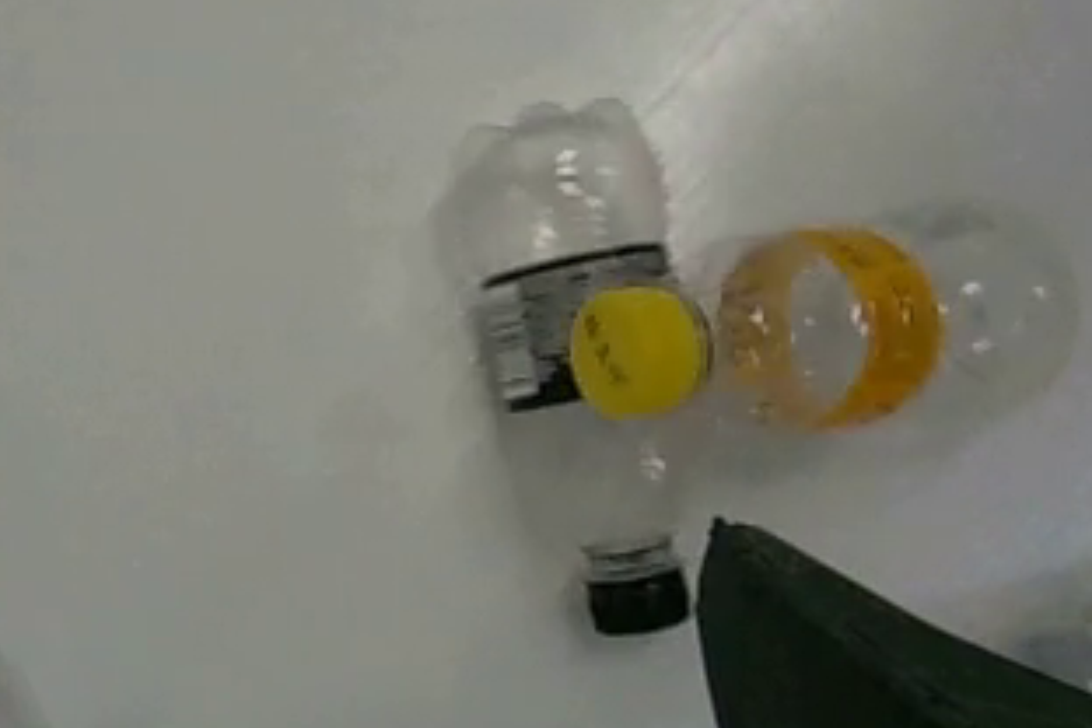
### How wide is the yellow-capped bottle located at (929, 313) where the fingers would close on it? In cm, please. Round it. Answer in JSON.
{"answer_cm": 6}

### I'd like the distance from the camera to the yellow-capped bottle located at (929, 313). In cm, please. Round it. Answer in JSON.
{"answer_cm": 37}

